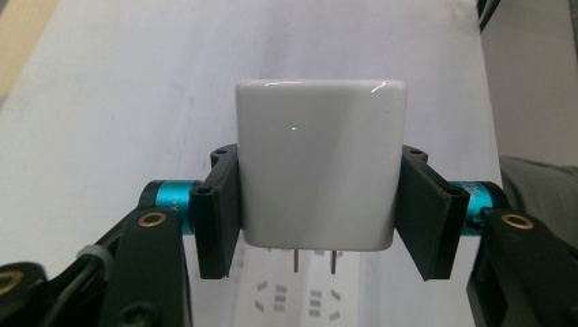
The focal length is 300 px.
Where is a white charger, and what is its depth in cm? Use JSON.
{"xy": [319, 127], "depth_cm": 8.6}
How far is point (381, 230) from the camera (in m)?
0.092
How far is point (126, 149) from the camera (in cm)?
29.0
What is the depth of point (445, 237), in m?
0.073
